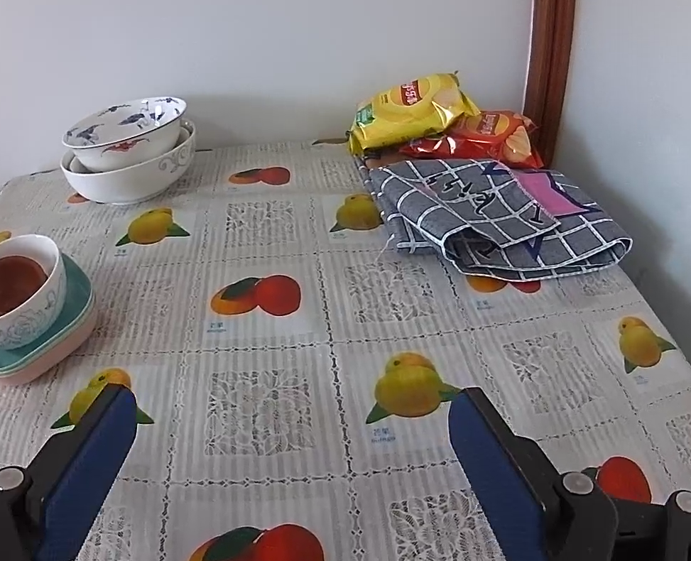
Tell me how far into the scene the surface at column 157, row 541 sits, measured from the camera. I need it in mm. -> 226
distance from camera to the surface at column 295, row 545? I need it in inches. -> 9.3
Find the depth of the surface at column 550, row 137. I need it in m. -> 0.715
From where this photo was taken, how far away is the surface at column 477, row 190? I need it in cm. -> 48.8
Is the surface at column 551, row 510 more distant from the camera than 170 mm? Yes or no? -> no
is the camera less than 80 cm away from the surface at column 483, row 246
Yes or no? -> yes
